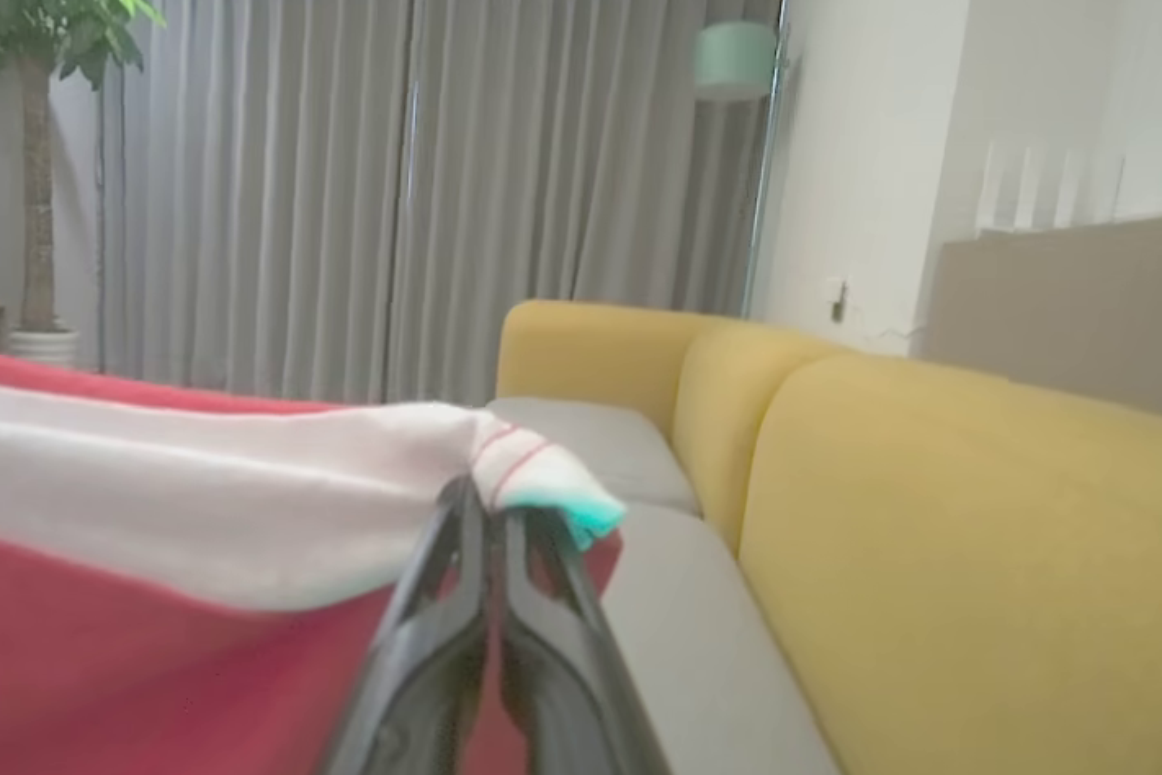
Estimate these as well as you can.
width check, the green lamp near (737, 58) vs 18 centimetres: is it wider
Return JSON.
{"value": true}

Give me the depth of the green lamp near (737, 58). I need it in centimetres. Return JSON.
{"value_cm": 283.1}

